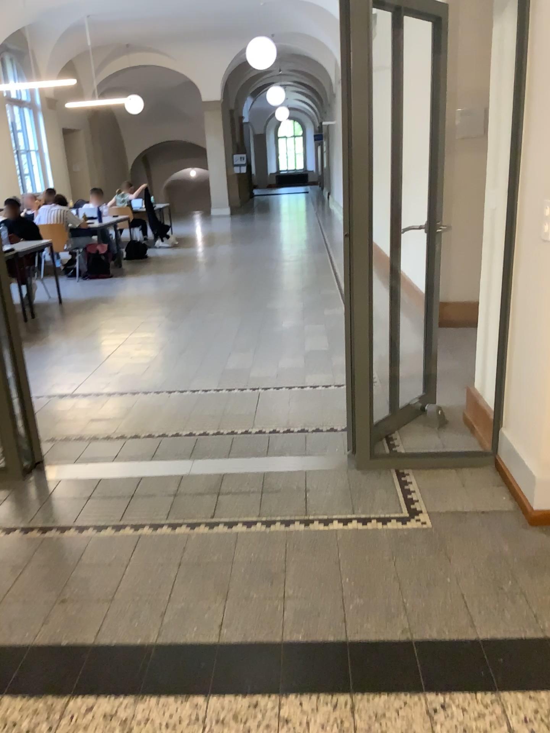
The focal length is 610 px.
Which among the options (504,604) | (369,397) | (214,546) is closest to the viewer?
(504,604)

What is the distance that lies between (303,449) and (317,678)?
1.48 m

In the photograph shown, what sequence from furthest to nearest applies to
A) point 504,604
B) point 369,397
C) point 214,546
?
point 369,397 > point 214,546 > point 504,604

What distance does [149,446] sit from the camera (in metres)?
3.32

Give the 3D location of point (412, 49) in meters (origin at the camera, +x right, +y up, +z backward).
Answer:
(0.75, 1.67, -3.29)

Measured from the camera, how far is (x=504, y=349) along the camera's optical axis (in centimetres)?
279

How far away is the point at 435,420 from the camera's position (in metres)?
3.30

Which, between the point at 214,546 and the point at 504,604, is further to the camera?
the point at 214,546

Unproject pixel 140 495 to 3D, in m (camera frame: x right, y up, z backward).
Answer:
(-0.61, -0.63, -2.81)

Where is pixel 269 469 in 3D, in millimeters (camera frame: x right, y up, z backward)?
(-22, -542, -2977)

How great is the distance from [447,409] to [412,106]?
1735 millimetres

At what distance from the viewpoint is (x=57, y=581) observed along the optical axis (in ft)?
7.34

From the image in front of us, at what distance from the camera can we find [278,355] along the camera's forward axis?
4.66 metres

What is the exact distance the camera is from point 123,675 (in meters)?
1.81

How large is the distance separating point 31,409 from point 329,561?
6.06 feet

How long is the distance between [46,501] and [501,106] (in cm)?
259

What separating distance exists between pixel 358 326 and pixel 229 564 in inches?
45.5

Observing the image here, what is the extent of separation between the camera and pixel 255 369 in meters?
4.42

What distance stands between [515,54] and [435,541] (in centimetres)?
192

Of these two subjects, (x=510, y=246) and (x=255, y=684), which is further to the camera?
(x=510, y=246)

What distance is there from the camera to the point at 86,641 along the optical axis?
6.39ft

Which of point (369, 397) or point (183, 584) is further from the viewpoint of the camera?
point (369, 397)

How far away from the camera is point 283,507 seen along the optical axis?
8.68 ft
